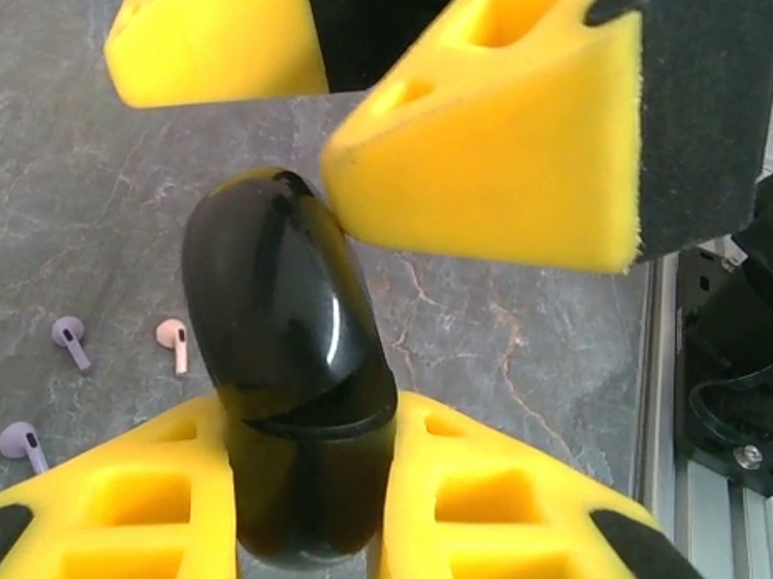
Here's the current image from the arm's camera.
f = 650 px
**Question:** Please, the length of the glossy black earbud in cm? Reply in plain English.
**Answer:** It comes to about 4.7 cm.

**Question:** the glossy black earbud broader than 0.8 cm
**Answer:** Yes.

**Question:** Where along the depth axis is the glossy black earbud, counting from the camera in cm? Reply in plain English.
**Answer:** Approximately 7.0 cm.

